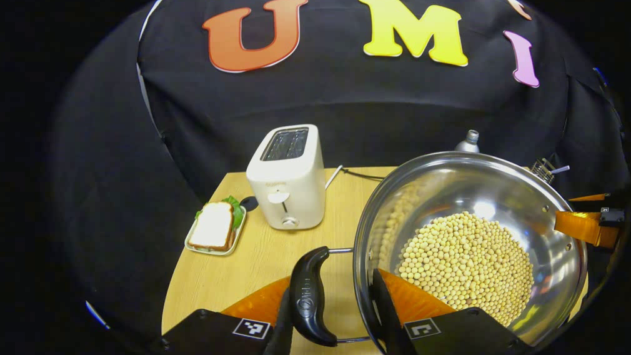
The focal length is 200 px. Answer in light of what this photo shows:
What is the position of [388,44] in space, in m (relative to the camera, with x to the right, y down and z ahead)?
(0.178, -0.426, 0.408)

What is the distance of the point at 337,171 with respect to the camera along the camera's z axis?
1.752ft

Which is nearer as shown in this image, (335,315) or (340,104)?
(335,315)

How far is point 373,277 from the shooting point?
11.6 centimetres

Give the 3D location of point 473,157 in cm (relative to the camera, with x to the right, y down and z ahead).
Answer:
(16.6, -2.8, 16.4)

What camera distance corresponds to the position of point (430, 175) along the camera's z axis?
17.2 cm

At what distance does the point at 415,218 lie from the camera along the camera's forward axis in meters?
0.18

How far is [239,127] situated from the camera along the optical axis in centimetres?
56.5

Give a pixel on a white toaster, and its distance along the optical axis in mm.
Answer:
[287,177], 309 mm

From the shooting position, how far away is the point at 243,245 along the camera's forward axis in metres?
0.37

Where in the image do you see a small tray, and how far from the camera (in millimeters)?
[221, 253], 341 millimeters

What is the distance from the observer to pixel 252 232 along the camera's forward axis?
0.40 metres

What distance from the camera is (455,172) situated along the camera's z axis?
17.2 cm

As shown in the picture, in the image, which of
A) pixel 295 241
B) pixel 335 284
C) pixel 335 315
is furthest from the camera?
pixel 295 241

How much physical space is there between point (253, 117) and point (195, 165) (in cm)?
29.9

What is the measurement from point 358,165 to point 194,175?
595 mm

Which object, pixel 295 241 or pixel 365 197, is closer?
pixel 295 241

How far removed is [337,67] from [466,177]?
18.39 inches

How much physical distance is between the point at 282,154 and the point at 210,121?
36.8cm
